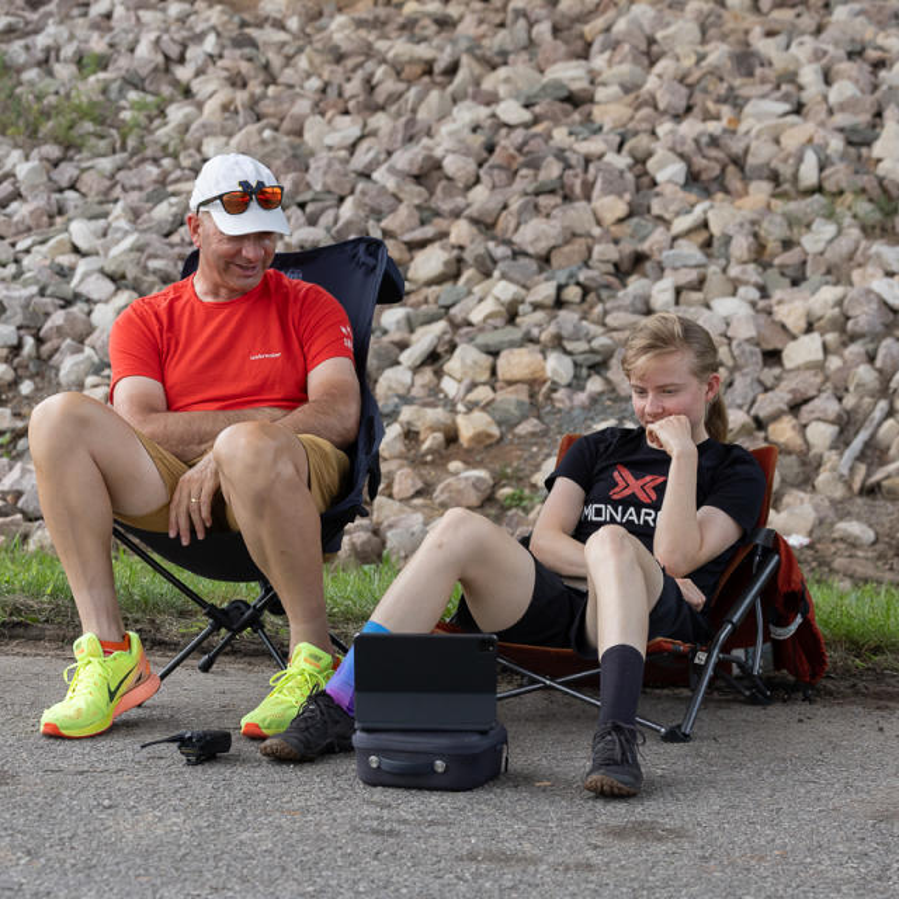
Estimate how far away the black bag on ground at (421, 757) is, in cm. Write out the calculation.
Opposite edges: (356, 762), (507, 756)
Physical span ~ 30.7 cm
Apparent span = sqrt((507 - 356)**2 + (762 - 756)**2) = 151 px
Focal length ~ 1350 px
Depth = focal length * physical span / apparent span = 1350 * 30.7 / 151 = 274.5 cm
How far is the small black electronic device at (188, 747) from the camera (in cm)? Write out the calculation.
Opposite edges: (141, 748), (231, 744)
Physical span ~ 19.7 cm
Apparent span = sqrt((231 - 141)**2 + (748 - 744)**2) = 90 px
Depth = focal length * physical span / apparent span = 1350 * 19.7 / 90 = 295.5 cm
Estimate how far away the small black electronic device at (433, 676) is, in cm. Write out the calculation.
Opposite edges: (353, 682), (497, 682)
Physical span ~ 29.9 cm
Apparent span = 497 - 353 = 144 px
Depth = focal length * physical span / apparent span = 1350 * 29.9 / 144 = 280.3 cm
